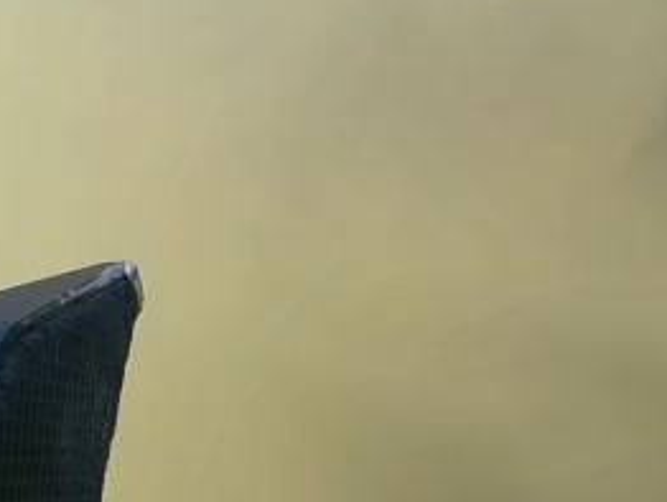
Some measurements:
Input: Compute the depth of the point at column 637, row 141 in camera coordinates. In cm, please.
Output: 21.1 cm.
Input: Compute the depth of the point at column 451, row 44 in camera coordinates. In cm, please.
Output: 24.4 cm.
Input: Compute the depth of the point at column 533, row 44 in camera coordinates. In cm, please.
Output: 23.8 cm.
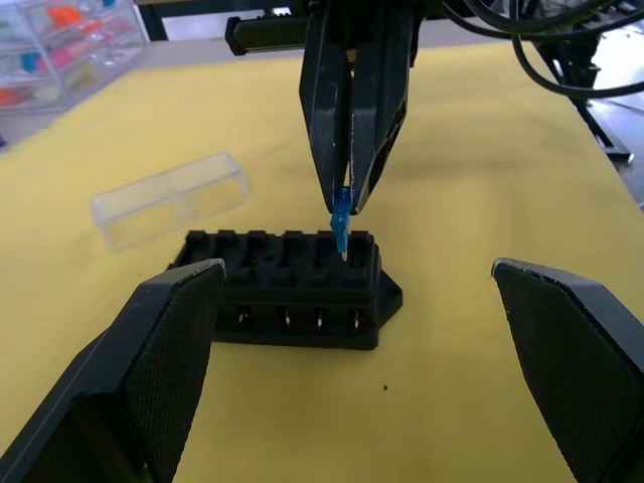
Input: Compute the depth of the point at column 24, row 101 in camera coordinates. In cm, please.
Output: 48.3 cm.
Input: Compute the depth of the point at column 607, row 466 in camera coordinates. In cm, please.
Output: 6.3 cm.
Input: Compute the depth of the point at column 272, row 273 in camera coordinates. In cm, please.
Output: 16.0 cm.
